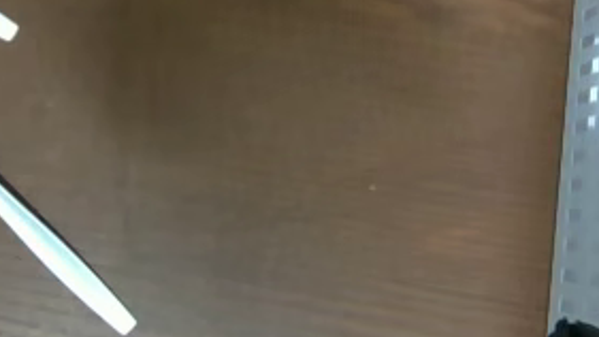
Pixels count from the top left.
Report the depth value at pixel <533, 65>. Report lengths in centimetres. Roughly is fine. Depth: 35 centimetres.
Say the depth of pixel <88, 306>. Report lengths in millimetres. The depth is 297 millimetres.
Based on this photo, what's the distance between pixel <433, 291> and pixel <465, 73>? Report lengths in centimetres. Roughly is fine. Just about 10 centimetres.
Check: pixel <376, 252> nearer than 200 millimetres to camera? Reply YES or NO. NO.
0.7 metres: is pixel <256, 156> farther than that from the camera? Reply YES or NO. NO.
